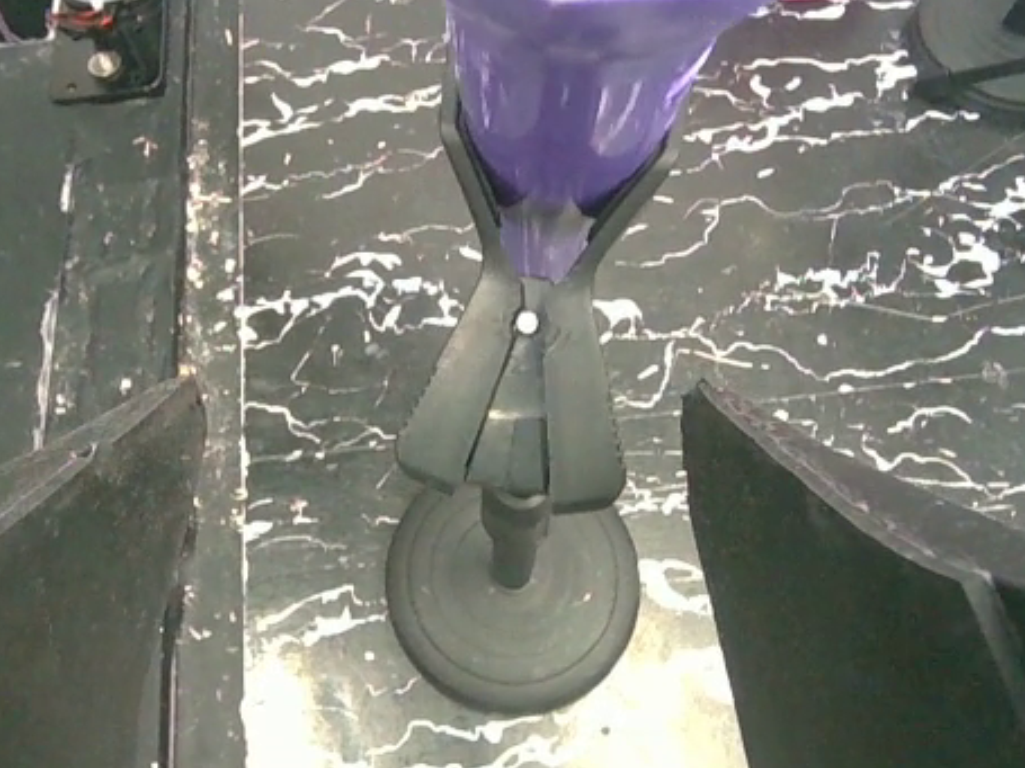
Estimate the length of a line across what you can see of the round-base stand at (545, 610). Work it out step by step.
True span ≈ 10.7 cm
Edges: (388, 587), (633, 623)
Span in pixels = √((633 − 388)² + (623 − 587)²) = 248 px
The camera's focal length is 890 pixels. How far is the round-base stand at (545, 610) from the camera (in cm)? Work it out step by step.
Depth = focal length × true span / span in pixels = 890 × 10.7 / 248 = 38.4 cm
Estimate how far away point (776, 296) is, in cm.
45.0
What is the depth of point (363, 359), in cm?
44.4
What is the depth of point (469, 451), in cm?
14.8
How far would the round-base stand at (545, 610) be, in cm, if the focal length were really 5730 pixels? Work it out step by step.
Depth = focal length × true span / span in pixels = 5730 × 10.7 / 248 = 247.2 cm
